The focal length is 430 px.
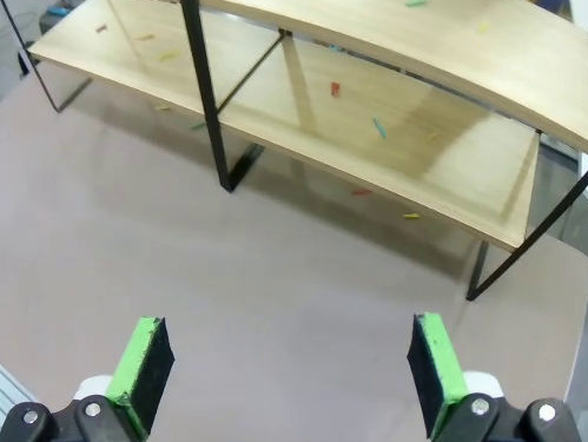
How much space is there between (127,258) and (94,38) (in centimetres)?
36.8

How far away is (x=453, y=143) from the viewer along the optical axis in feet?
1.653

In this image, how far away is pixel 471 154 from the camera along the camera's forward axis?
1.624 ft

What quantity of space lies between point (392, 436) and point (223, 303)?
0.287 metres

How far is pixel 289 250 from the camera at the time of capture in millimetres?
609

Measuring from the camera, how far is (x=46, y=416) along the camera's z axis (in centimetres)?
8.0

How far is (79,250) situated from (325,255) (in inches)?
14.79

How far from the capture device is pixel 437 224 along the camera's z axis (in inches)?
24.77

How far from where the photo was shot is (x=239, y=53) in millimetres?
586

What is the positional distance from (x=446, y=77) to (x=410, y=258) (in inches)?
13.33

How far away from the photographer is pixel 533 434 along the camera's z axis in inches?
2.95

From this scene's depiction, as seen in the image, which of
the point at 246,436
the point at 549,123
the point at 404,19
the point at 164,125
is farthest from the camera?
the point at 164,125

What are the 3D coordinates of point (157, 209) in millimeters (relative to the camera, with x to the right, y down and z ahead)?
(-211, -18, 640)

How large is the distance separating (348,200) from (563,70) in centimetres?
38.2

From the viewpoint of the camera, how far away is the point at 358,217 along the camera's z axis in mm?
634

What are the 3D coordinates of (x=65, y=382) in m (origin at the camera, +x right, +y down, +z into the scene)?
(-0.316, 0.227, 0.507)

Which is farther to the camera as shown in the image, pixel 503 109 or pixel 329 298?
pixel 329 298

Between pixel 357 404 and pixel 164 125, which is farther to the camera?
pixel 164 125

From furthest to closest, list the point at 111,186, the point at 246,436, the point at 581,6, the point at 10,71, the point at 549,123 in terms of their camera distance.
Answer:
the point at 10,71 > the point at 581,6 > the point at 111,186 > the point at 246,436 > the point at 549,123

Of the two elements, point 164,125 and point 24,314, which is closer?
point 24,314

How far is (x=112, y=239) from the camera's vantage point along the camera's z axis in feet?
2.013

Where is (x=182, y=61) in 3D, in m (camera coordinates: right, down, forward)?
(-0.161, -0.230, 0.575)

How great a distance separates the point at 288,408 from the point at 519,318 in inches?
13.82
